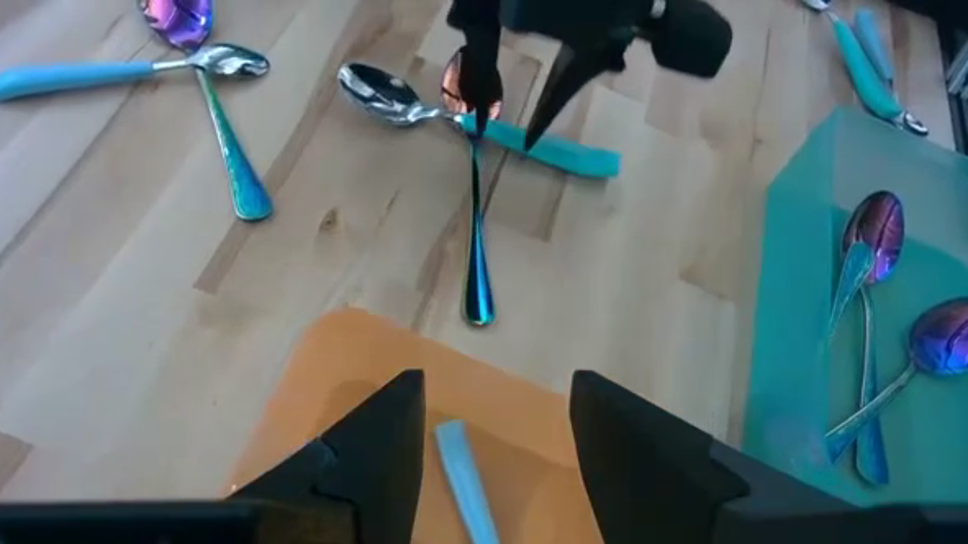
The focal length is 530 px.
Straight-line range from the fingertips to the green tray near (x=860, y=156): 0.394 m.
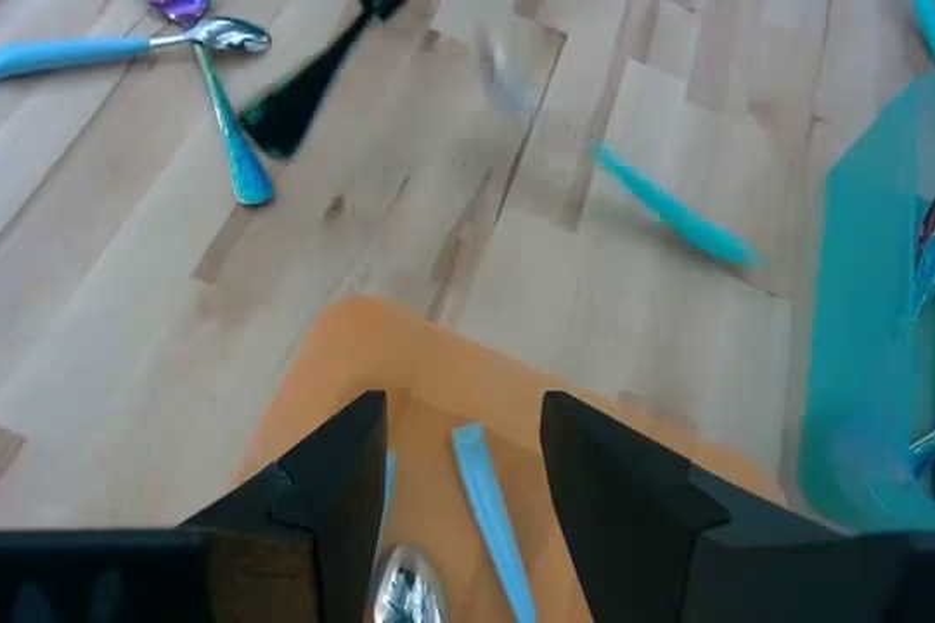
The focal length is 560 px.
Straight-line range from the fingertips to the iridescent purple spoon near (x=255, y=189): 0.227 m.
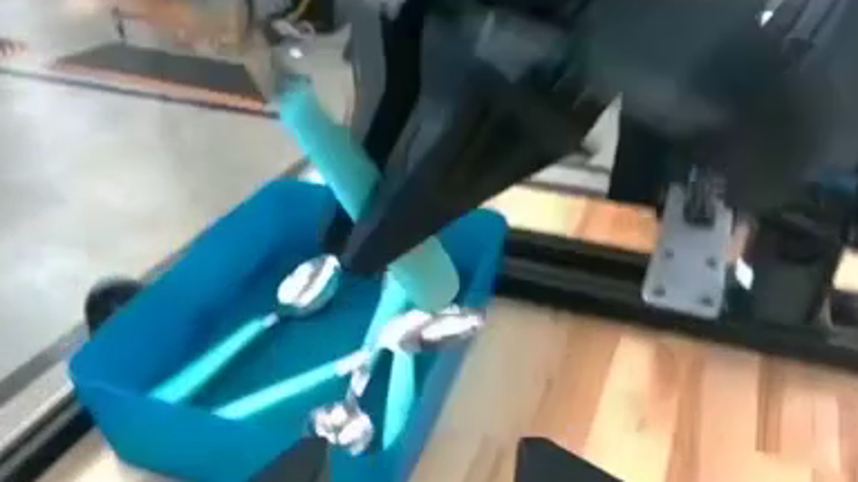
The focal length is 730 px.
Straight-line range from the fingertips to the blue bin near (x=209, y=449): 0.271 m.
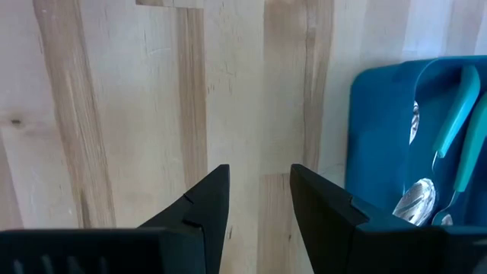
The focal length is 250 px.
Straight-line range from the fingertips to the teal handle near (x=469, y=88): 0.229 m.
